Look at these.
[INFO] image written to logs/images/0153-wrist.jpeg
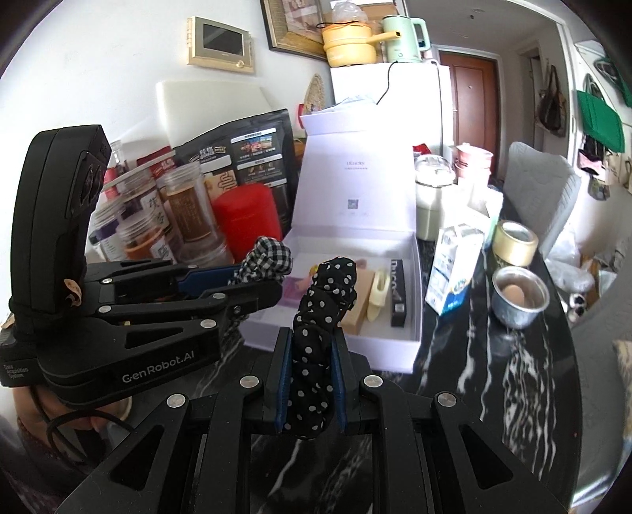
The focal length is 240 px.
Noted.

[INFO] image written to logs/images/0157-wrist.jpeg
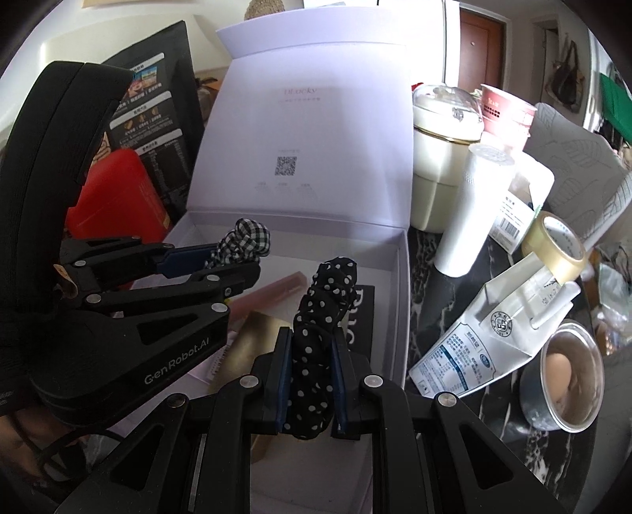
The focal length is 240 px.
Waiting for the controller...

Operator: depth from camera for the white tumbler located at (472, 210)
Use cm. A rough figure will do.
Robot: Depth: 16 centimetres.
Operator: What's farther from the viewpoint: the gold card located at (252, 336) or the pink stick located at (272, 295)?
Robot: The pink stick is deeper.
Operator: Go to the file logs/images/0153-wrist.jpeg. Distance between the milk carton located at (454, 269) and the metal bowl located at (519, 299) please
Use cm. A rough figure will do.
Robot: ~13 centimetres
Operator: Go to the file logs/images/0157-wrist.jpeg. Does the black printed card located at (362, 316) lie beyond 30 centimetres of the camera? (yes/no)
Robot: No
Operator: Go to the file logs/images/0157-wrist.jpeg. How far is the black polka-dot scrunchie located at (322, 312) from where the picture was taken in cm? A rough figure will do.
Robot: About 12 centimetres from the camera.
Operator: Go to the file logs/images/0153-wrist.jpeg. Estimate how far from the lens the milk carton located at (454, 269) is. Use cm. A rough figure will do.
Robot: It's about 26 centimetres away.
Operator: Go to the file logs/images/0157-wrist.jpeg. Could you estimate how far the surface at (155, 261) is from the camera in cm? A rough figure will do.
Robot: I'd estimate 13 centimetres.
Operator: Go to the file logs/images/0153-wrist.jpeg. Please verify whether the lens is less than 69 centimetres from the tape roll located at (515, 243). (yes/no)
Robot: Yes
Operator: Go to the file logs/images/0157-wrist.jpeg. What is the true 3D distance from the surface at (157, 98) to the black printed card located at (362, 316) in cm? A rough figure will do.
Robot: Around 30 centimetres, point to point.
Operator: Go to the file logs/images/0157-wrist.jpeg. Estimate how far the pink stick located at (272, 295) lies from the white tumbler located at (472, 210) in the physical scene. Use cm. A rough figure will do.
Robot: About 18 centimetres, straight-line.
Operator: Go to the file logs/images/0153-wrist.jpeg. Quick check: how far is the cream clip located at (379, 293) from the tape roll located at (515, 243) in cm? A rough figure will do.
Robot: They're about 31 centimetres apart.
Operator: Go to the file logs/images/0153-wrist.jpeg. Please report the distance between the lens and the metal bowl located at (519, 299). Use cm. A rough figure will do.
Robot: Somewhere near 25 centimetres.
